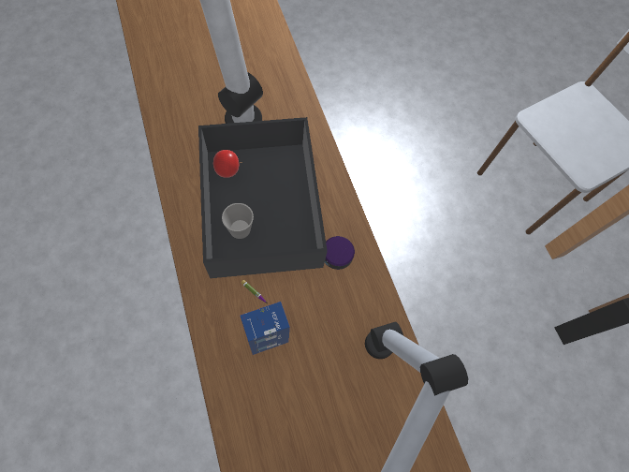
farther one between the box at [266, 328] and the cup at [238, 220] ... cup
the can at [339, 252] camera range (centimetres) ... 123
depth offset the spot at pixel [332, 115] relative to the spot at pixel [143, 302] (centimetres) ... 48
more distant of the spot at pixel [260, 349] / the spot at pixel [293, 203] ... spot at pixel [293, 203]
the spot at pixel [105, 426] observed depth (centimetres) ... 186
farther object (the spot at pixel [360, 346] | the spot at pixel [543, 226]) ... spot at pixel [543, 226]
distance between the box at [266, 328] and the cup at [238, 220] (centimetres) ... 38
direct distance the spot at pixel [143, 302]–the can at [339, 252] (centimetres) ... 122
